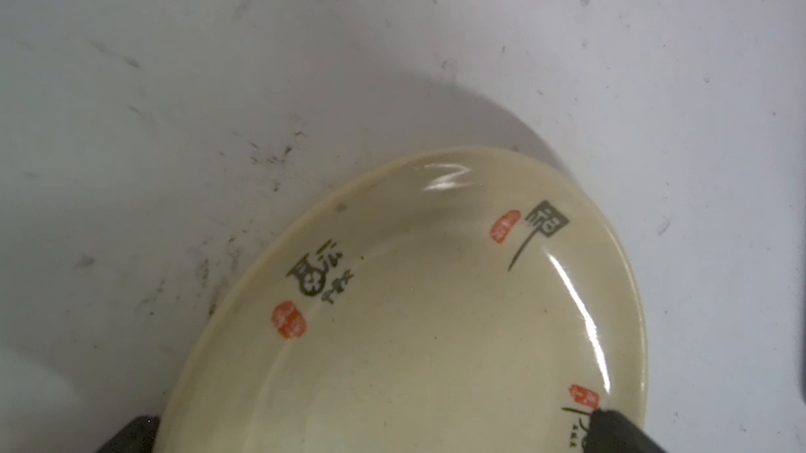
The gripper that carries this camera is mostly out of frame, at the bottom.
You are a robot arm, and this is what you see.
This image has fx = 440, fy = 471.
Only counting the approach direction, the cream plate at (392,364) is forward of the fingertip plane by 1.0 inches.
